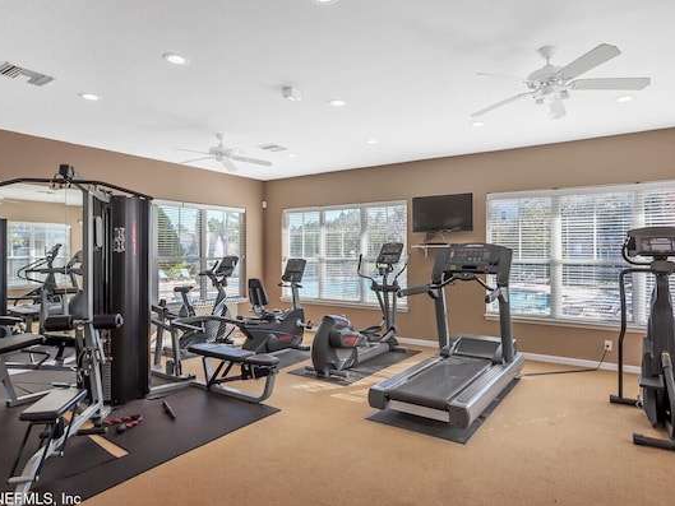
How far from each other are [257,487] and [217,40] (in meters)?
2.76

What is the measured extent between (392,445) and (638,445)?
1735 millimetres

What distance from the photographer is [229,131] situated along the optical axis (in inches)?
192

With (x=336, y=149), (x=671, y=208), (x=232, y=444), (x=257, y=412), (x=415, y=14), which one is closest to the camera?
(x=415, y=14)

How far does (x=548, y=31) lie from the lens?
101 inches

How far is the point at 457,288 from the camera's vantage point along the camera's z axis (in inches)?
233

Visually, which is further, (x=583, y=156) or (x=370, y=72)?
(x=583, y=156)

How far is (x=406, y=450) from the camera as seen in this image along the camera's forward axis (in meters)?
2.94

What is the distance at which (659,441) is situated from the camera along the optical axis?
289cm

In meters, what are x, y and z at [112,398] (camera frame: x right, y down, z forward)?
(-1.95, 1.26, 3.77)

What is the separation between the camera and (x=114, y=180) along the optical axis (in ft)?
19.3

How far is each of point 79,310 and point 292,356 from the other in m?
2.76

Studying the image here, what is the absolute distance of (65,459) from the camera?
9.27 ft

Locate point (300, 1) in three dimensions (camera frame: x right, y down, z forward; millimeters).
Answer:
(-200, -1367, 2311)

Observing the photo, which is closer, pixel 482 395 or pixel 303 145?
pixel 482 395

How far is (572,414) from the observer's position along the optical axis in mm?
3533

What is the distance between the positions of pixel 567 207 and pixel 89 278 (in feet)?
16.8

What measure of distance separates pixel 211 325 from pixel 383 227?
294 cm

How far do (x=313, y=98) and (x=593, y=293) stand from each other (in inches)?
156

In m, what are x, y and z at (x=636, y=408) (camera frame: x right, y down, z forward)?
(2.59, 1.35, 3.61)

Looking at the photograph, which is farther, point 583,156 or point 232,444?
point 583,156

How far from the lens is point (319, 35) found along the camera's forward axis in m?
2.67

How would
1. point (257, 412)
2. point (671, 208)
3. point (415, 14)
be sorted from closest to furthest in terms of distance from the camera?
1. point (415, 14)
2. point (257, 412)
3. point (671, 208)
